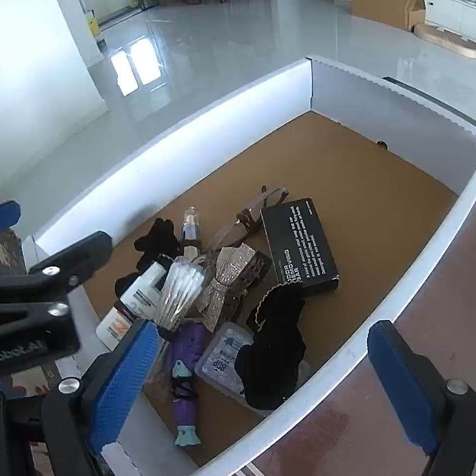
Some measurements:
Measuring each object's horizontal distance from the right edge of the image, which is closer, the glittery bow at (240, 266) or the white bottle at (138, 302)?
the glittery bow
If this photo were mirrored horizontally, which would appear on the right, the glittery bow at (240, 266) or the white bottle at (138, 302)?
the white bottle
